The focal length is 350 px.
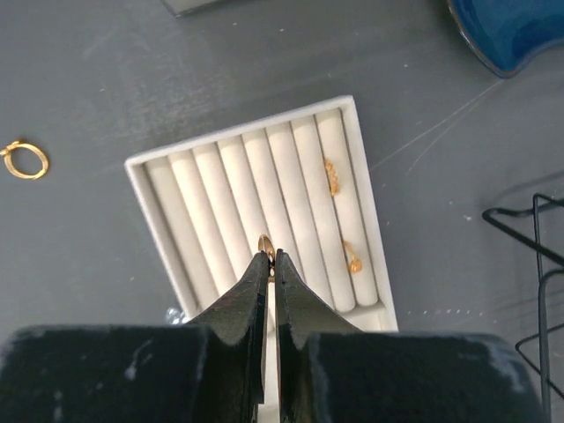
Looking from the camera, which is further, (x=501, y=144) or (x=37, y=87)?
(x=501, y=144)

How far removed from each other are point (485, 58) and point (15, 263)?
0.319 meters

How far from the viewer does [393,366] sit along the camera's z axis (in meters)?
0.032

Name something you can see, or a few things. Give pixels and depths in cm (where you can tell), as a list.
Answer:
- small gold ring (266, 243)
- pale slotted tray (159, 216): 21.4 cm

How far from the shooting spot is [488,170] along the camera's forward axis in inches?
9.53

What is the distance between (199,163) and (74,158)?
0.081m

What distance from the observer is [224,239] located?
0.224 m

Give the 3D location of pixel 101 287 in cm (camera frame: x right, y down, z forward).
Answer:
(-12.6, 5.1, 24.1)

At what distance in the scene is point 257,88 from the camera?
0.212 metres

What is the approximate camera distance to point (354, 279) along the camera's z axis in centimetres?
24.0

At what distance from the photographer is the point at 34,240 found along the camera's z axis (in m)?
0.227

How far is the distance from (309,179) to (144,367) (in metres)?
0.191

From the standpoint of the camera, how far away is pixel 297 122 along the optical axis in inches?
8.04

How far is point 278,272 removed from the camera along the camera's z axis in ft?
0.385

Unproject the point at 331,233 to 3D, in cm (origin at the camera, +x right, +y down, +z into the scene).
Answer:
(3.3, 1.3, 22.9)

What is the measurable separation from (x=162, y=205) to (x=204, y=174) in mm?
33

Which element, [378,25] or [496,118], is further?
[496,118]
